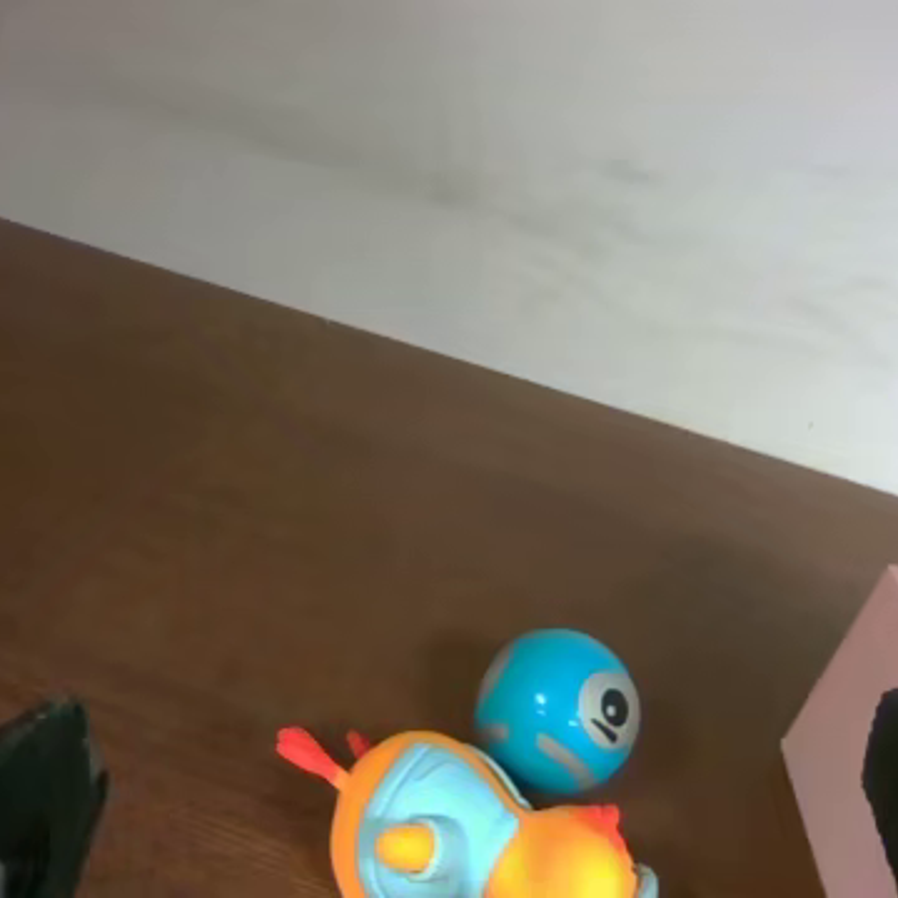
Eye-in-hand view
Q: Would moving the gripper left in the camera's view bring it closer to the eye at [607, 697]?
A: no
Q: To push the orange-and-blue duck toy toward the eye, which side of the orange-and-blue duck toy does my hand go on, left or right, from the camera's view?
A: left
